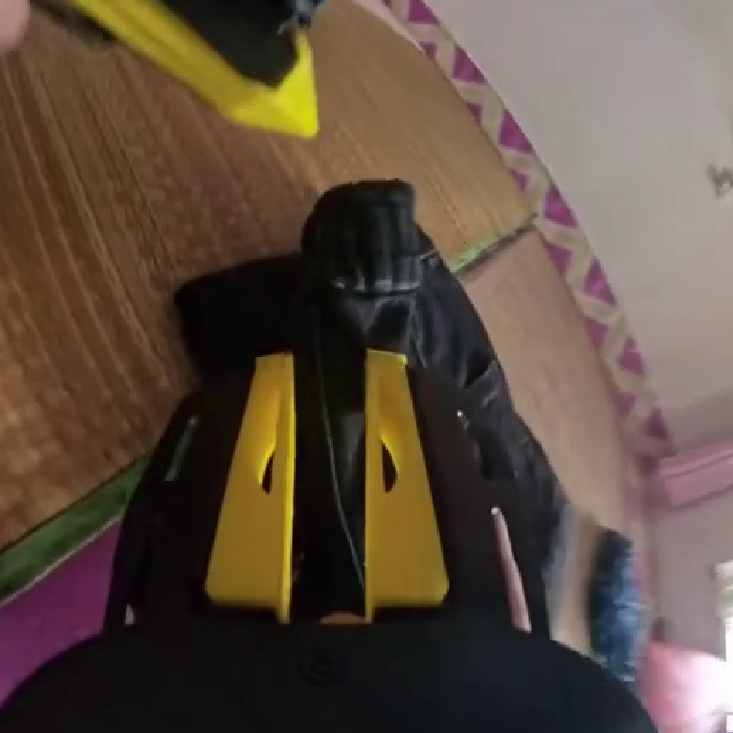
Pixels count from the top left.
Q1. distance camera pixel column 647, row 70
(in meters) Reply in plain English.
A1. The depth of pixel column 647, row 70 is 1.331 m.

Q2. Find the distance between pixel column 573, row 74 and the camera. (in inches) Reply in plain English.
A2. From the lens, pixel column 573, row 74 is about 59.2 in away.

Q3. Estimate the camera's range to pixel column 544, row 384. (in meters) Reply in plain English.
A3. Along the camera's viewing axis, pixel column 544, row 384 is 0.878 m out.

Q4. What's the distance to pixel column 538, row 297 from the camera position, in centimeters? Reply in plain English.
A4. The camera sees pixel column 538, row 297 at a depth of 116.4 cm.

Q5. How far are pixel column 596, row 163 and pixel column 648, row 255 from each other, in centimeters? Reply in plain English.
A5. Straight-line distance, pixel column 596, row 163 to pixel column 648, row 255: 53.1 cm.

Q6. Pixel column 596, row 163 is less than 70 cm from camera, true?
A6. Nope.

